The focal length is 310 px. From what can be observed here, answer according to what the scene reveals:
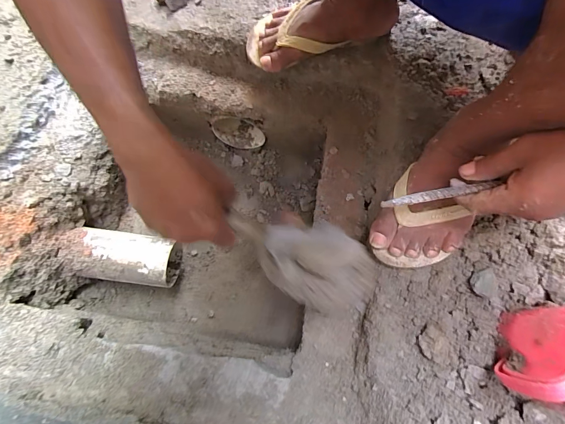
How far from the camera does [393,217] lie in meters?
0.395

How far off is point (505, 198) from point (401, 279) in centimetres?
16.5

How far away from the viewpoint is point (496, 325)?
0.379m

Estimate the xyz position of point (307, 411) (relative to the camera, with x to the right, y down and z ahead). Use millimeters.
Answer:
(33, 257, 406)

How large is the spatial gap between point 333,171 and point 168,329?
0.373 meters

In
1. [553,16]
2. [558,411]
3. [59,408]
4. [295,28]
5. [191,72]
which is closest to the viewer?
[553,16]

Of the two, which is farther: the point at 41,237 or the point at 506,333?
the point at 41,237

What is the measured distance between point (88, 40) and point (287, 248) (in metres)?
0.257

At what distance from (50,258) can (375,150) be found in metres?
0.553

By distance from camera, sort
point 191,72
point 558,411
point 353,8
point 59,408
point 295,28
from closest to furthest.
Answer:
point 558,411, point 59,408, point 353,8, point 295,28, point 191,72

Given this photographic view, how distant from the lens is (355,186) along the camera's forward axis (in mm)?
518

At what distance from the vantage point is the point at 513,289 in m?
0.394

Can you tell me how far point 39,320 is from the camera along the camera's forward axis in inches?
17.43

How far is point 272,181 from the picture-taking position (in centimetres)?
70.6

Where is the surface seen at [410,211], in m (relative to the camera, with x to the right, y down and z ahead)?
(0.157, 0.000, 0.386)

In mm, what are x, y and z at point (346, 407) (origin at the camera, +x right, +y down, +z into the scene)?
(83, 254, 409)

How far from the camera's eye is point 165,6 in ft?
1.843

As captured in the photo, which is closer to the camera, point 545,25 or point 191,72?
point 545,25

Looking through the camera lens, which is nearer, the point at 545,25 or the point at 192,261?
the point at 545,25

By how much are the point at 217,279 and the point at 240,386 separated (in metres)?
0.250

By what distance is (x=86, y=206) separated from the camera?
568 mm

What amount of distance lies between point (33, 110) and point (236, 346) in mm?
500

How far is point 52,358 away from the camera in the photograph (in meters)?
0.422
